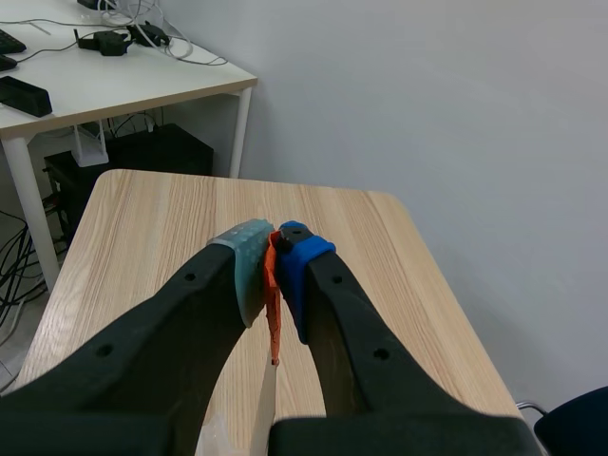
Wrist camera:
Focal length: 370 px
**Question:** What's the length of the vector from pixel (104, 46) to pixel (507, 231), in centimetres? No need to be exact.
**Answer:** 116 centimetres

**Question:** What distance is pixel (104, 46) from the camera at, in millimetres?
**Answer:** 989 millimetres

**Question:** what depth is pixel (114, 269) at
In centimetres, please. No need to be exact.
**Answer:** 51 centimetres

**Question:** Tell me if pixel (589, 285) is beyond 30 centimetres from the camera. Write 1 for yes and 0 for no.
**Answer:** 1

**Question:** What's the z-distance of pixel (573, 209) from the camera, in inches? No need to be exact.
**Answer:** 32 inches

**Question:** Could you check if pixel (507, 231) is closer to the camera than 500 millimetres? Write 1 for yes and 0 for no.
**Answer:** 0

